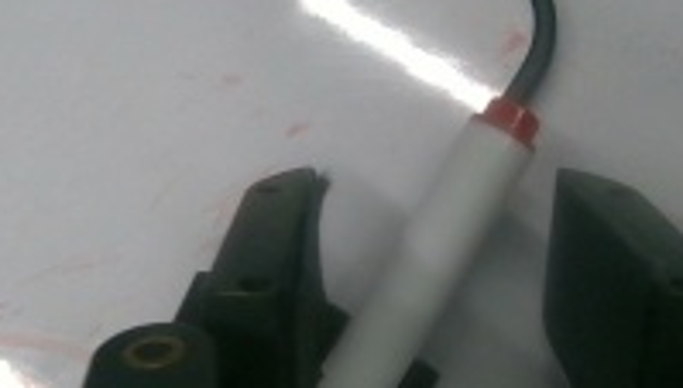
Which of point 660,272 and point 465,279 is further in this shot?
point 465,279

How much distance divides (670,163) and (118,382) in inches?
3.49

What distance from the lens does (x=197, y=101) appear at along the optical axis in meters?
0.132

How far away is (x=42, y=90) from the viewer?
0.139 metres

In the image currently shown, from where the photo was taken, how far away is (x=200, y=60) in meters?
0.135

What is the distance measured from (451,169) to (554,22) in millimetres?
37

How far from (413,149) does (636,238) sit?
0.165 feet

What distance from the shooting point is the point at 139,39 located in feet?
0.455

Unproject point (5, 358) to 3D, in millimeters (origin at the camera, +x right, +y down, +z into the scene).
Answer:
(-54, 27, 123)

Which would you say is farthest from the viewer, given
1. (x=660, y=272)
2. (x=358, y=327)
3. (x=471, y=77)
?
(x=471, y=77)

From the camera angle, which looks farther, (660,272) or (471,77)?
(471,77)

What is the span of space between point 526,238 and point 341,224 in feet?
0.096

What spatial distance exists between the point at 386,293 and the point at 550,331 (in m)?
0.026

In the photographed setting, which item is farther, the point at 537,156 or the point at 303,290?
the point at 537,156

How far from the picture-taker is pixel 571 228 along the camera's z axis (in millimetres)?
88

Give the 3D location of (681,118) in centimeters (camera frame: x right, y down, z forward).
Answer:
(5.4, -1.2, 11.6)

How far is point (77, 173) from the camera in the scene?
0.132m

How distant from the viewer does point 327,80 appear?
0.128 metres

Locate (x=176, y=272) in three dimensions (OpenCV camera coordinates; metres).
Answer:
(-0.026, 0.013, 0.122)

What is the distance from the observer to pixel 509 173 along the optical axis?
0.100 m

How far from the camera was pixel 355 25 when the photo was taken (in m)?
0.131

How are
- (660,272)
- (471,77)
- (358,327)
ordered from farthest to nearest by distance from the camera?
(471,77)
(358,327)
(660,272)

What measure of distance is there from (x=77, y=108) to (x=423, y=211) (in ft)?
0.225
